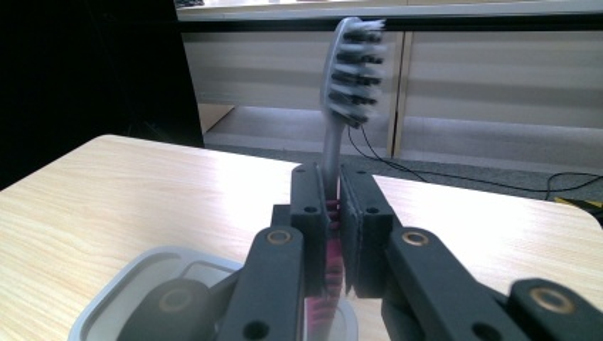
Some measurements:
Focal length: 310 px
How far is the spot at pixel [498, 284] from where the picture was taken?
0.289 m.

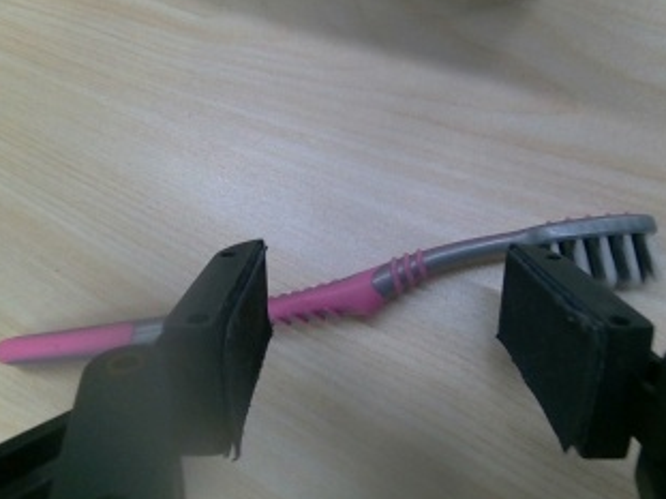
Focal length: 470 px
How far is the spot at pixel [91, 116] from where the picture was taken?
0.169 m.

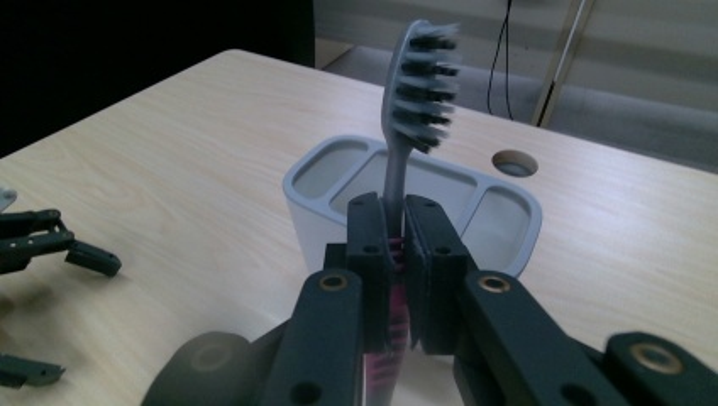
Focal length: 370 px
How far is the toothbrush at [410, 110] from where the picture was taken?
0.089 m.

